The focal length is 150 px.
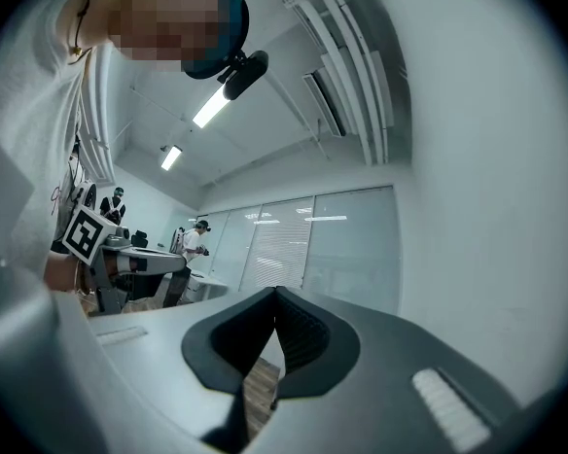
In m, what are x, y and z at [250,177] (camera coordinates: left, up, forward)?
(0.799, 1.183, 3.334)

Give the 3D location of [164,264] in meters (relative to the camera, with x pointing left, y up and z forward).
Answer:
(0.175, -0.059, 0.179)

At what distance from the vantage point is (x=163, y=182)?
3.458 metres

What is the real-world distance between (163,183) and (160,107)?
2384mm

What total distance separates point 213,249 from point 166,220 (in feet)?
6.556

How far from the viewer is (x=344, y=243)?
5.553ft

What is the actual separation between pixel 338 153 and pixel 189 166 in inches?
152.41

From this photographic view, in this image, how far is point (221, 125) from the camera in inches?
88.89

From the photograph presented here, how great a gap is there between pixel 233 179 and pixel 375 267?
12.364 feet

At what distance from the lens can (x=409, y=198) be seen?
1381 mm

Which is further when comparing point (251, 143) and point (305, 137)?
point (251, 143)

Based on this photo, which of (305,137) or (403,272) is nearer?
(403,272)

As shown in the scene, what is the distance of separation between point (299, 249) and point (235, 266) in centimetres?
127.4

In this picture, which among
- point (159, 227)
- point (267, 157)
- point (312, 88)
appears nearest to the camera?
point (312, 88)

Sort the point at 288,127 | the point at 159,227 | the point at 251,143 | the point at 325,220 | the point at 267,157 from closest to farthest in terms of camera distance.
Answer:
the point at 325,220, the point at 288,127, the point at 251,143, the point at 267,157, the point at 159,227

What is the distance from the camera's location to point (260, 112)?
77.49 inches

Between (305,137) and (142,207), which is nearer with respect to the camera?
(305,137)

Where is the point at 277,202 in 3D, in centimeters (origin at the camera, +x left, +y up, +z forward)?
(11.0, 42.6, 254.7)

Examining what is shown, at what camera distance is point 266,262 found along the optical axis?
2.216m

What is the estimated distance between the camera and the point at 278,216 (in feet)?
7.963

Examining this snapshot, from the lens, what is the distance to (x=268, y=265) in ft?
7.146

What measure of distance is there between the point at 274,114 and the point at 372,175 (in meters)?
1.753

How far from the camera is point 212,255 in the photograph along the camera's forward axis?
10.136 ft
